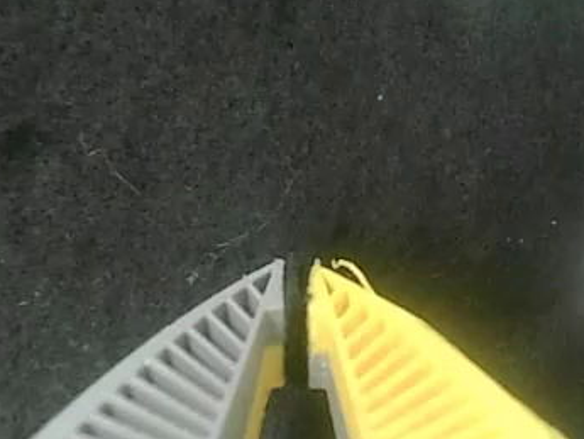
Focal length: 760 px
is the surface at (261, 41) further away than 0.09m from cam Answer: yep
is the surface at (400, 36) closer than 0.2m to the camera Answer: yep
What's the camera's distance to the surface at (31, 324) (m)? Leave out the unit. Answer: 0.165
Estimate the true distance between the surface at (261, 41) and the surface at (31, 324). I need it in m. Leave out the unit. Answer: 0.074
